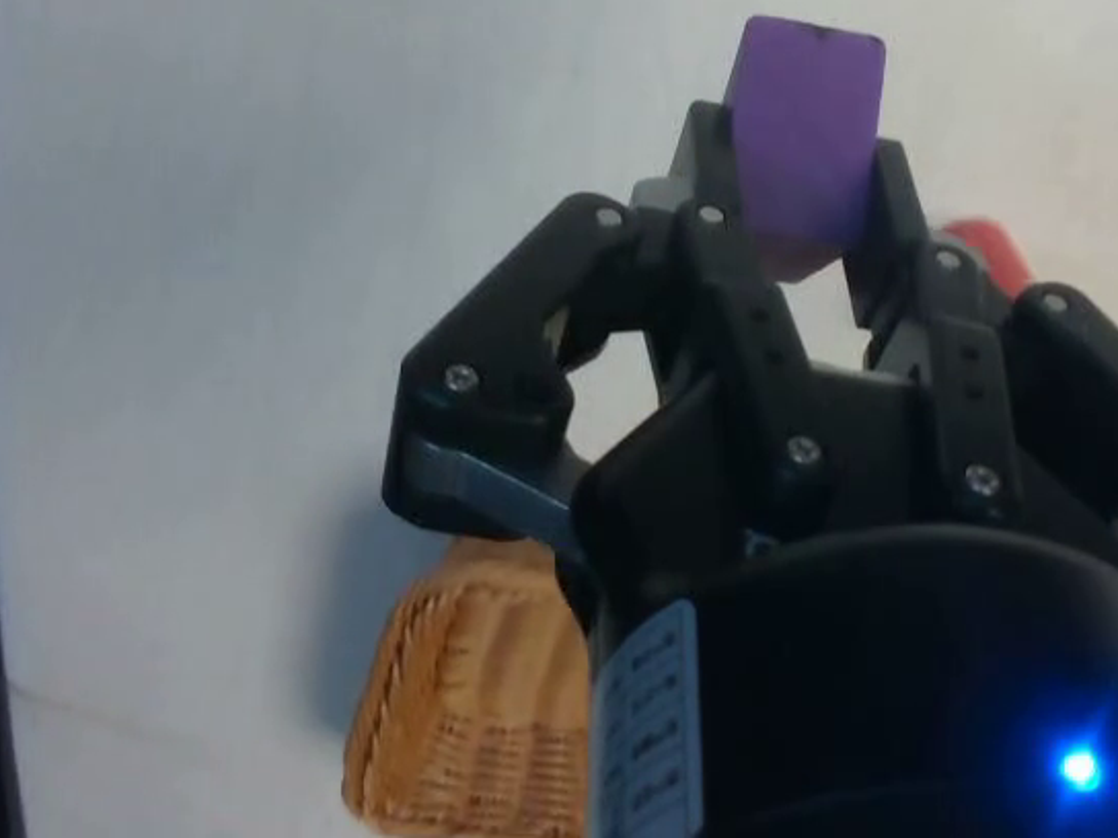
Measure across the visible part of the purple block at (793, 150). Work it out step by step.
Physical span ≈ 2.5 cm
Edge pixels: (734, 142), (870, 161)
Span in the image = √((870 − 734)² + (161 − 142)²) = 137 px
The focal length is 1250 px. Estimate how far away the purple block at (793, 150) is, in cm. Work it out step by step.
Distance from the camera = focal length × physical span / span in the image = 1250 × 2.5 / 137 = 22.8 cm
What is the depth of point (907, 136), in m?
0.41
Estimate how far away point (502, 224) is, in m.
0.43
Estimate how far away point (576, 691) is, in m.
0.58
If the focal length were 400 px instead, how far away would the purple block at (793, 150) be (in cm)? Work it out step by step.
Distance from the camera = focal length × physical span / span in the image = 400 × 2.5 / 137 = 7.3 cm
